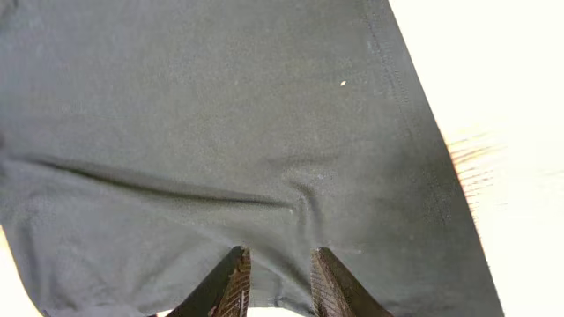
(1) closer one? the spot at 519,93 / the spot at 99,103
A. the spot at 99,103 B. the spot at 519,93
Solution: B. the spot at 519,93
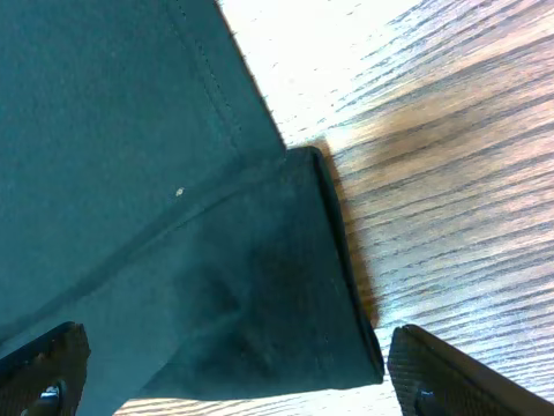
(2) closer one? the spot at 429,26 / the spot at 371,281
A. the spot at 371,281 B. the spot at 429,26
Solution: B. the spot at 429,26
